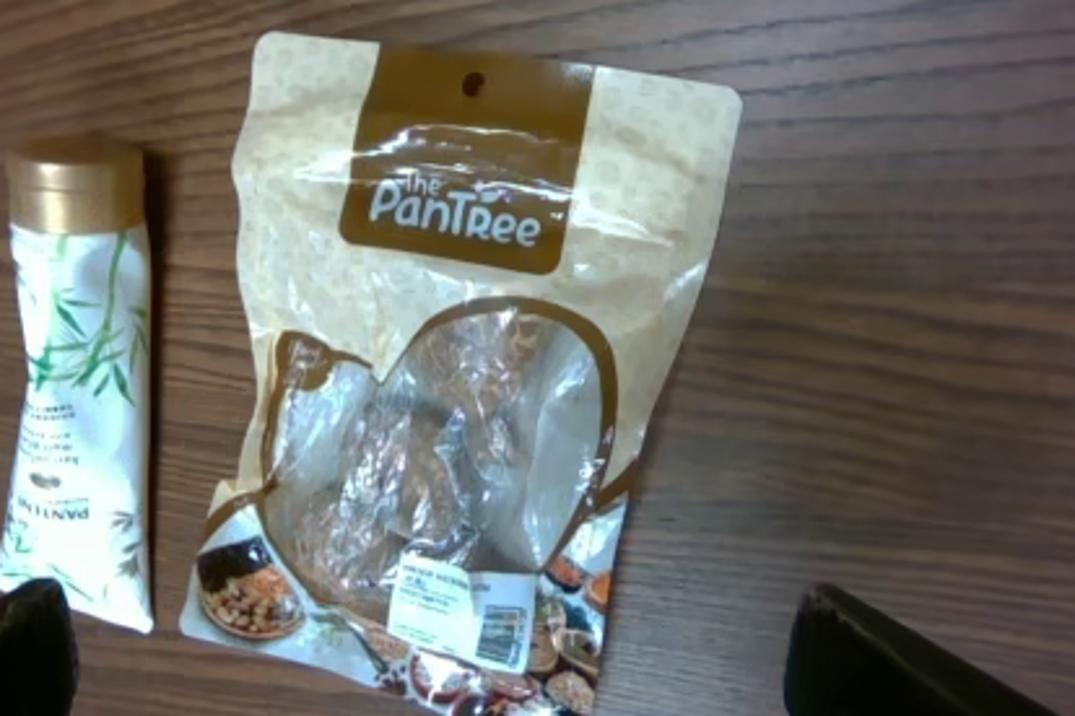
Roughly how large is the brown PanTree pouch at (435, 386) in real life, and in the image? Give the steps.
Physical size: about 22.5 cm
Edge pixels: (374, 685), (504, 54)
Apparent size = sqrt((504 - 374)^2 + (685 - 54)^2) = 644 px
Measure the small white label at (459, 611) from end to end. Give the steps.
Physical size: about 4.8 cm
Edge pixels: (394, 599), (531, 625)
Apparent size = sqrt((531 - 394)^2 + (625 - 599)^2) = 139 px
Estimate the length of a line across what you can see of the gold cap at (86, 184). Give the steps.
Physical size: about 4.5 cm
Edge pixels: (9, 184), (141, 184)
Apparent size = 141 - 9 = 132 px
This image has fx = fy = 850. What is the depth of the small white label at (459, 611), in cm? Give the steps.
Depth = focal length * physical size / apparent size = 850 * 4.8 / 139 = 29.4 cm
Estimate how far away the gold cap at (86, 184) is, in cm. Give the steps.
Depth = focal length * physical size / apparent size = 850 * 4.5 / 132 = 29.0 cm
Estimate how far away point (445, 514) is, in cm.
28.4
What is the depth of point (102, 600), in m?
0.361
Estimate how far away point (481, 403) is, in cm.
27.5
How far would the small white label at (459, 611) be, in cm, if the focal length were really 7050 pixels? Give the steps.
Depth = focal length * physical size / apparent size = 7050 * 4.8 / 139 = 243.5 cm
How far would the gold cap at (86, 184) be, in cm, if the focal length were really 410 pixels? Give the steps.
Depth = focal length * physical size / apparent size = 410 * 4.5 / 132 = 14.0 cm
